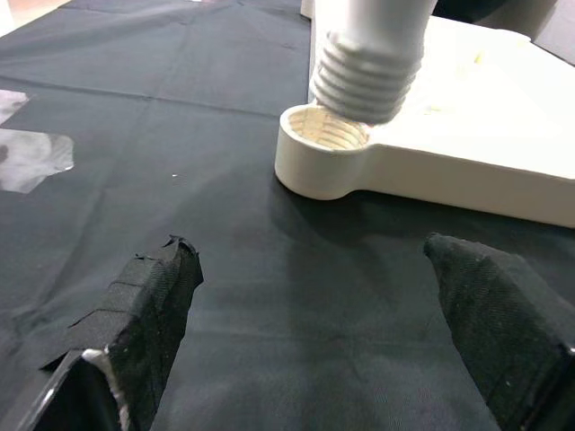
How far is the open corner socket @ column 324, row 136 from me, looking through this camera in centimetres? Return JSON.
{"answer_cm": 22.8}
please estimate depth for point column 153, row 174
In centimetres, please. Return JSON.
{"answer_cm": 20.4}
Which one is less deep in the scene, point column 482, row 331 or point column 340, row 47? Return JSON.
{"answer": "point column 482, row 331"}
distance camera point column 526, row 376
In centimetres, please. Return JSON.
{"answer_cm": 6.5}
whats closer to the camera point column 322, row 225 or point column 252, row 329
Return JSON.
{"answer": "point column 252, row 329"}
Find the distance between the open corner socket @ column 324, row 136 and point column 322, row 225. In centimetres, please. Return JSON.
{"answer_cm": 6.4}
